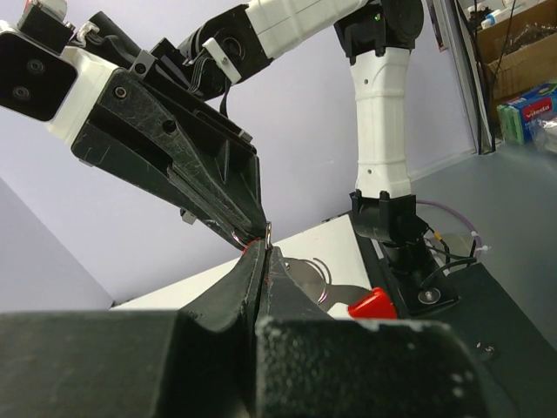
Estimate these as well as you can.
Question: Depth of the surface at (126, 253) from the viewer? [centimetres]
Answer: 91.5 cm

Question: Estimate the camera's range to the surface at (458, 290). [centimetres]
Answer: 47.3 cm

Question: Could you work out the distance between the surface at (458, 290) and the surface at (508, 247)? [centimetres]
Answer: 10.5 cm

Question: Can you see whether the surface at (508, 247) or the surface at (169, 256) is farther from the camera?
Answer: The surface at (169, 256)

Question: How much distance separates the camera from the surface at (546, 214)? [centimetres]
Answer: 51.2 cm

